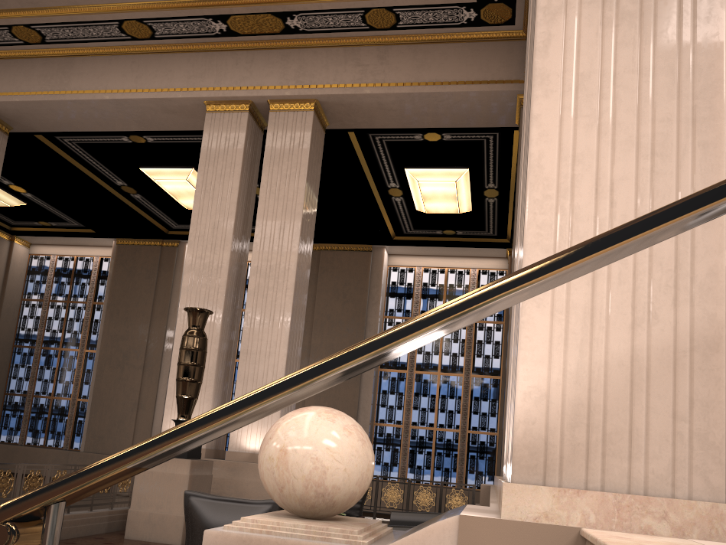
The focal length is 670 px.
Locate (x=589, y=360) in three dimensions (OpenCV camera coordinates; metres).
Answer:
(0.81, 0.32, 2.40)

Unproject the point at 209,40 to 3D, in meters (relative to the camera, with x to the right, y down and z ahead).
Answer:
(-2.35, -3.52, 10.76)

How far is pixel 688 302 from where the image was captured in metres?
2.39

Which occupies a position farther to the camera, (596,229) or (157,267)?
(157,267)

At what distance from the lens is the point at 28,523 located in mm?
1993

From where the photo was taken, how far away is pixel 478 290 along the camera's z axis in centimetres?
187

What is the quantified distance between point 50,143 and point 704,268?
13056mm

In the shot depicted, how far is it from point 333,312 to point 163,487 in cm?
923

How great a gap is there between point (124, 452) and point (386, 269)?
50.1ft

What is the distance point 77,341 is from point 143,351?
8.14 ft

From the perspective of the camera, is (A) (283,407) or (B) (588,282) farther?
(B) (588,282)

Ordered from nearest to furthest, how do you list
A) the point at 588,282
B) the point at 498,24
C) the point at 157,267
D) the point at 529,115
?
the point at 588,282
the point at 529,115
the point at 498,24
the point at 157,267

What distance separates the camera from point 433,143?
38.5ft

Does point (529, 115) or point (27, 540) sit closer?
point (27, 540)

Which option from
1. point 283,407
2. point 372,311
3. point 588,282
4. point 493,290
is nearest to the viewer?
point 493,290

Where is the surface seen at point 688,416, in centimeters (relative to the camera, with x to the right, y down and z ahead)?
(111, 49, 228)

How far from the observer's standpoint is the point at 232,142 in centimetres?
1049

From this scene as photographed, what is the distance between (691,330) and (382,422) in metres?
14.2

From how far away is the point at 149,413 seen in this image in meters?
16.6

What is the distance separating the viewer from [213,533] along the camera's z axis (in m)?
2.44

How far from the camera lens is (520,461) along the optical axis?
92.0 inches

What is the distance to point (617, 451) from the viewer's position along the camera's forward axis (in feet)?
7.51

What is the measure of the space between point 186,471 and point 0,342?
1321cm
